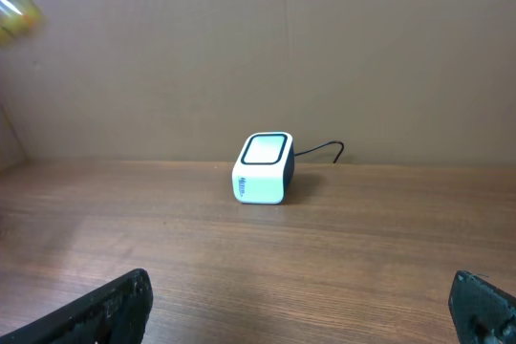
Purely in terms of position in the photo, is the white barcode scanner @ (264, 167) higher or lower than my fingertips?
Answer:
The white barcode scanner @ (264, 167) is higher in the photo.
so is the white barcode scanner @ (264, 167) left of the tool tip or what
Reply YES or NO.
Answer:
YES.
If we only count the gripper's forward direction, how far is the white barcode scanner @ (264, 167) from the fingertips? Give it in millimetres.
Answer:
Roughly 394 millimetres ahead of the tips.
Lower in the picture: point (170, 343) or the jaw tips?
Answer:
Point (170, 343) is lower in the picture.
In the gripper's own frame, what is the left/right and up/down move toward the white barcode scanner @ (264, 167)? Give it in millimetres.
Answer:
Shift 63 millimetres to the left and 135 millimetres down.
